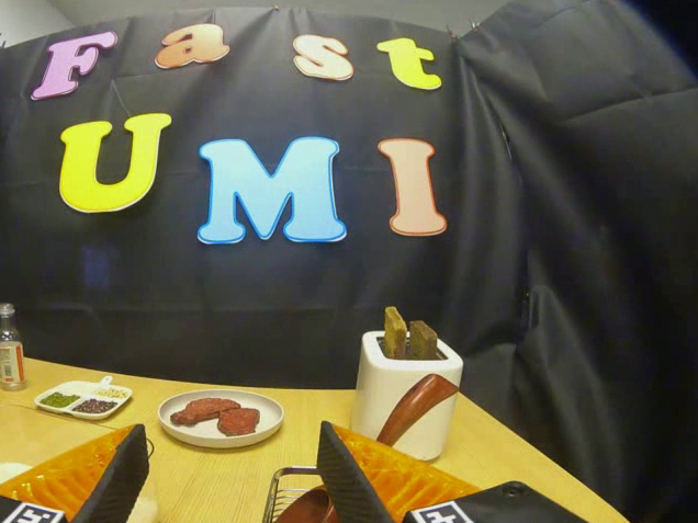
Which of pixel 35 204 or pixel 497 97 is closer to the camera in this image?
pixel 35 204

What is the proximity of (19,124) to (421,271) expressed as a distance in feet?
4.169

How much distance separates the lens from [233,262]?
2.610ft

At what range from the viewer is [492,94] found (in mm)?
1046

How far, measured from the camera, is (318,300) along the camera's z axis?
84.3 centimetres

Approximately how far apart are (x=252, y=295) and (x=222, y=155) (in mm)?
412

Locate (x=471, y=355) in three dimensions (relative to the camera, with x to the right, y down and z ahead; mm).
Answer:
(371, 292, 951)

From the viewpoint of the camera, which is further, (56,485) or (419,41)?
(419,41)

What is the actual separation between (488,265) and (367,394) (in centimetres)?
67.9

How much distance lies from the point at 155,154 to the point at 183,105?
7.33 inches

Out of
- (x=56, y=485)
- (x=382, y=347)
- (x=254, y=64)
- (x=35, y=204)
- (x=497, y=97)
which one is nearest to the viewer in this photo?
(x=56, y=485)

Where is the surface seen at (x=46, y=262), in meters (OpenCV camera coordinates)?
(-0.750, -0.010, 0.647)

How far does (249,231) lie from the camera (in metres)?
0.814

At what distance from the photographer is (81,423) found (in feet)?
1.165

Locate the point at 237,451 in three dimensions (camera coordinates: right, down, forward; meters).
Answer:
(-0.130, 0.287, 0.387)

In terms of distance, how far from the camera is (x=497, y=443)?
43.9 centimetres

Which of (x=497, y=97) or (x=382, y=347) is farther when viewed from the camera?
(x=497, y=97)

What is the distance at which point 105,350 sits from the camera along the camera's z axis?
2.253ft

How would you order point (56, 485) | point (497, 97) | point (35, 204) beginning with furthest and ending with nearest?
point (497, 97)
point (35, 204)
point (56, 485)

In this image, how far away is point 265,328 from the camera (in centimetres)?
80.1

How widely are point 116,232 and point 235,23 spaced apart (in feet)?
2.906

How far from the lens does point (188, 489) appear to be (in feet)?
0.902

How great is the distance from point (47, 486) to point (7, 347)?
66.1 cm
